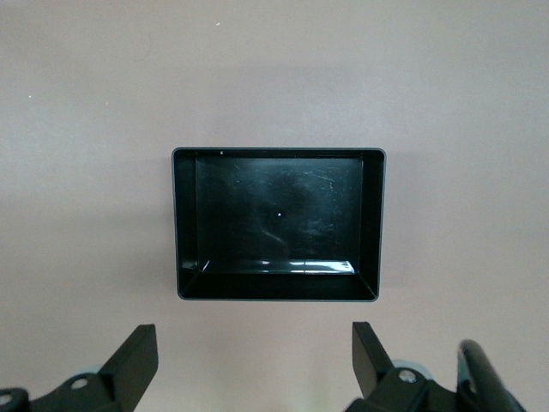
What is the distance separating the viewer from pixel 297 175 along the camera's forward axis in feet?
1.949

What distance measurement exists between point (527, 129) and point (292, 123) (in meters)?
0.407

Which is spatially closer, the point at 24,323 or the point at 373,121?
the point at 373,121

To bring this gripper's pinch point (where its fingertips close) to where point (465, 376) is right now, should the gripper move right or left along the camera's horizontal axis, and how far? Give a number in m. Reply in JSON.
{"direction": "right", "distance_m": 0.073}

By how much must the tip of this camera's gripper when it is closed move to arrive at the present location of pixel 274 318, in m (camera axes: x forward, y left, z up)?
(0.471, -0.007, -0.154)

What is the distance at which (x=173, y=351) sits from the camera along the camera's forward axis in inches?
25.51

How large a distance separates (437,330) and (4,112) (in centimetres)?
89.1

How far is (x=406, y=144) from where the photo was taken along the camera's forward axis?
581 mm

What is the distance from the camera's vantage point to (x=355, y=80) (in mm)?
567

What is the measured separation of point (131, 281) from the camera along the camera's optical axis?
631 millimetres

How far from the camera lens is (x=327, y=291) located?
0.546 meters

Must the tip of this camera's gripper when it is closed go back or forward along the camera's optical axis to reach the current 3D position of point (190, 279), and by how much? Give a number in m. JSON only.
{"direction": "forward", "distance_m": 0.413}

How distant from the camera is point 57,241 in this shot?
2.038 ft

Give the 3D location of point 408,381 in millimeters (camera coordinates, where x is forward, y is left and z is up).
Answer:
(100, -40, -53)

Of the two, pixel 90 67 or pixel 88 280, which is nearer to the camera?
pixel 90 67

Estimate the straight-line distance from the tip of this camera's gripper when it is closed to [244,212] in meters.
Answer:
0.449

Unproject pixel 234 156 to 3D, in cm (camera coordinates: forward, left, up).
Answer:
(58.4, 7.4, 8.9)

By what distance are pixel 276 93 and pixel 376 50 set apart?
0.600 ft

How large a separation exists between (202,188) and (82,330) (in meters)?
0.372

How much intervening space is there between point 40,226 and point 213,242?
0.326 m

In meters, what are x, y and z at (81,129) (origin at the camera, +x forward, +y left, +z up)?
(0.591, 0.351, 0.140)

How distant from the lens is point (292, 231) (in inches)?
24.01

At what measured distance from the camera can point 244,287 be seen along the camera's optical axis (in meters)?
0.562

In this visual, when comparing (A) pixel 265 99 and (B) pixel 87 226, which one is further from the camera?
(B) pixel 87 226

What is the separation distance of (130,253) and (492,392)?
2.065ft
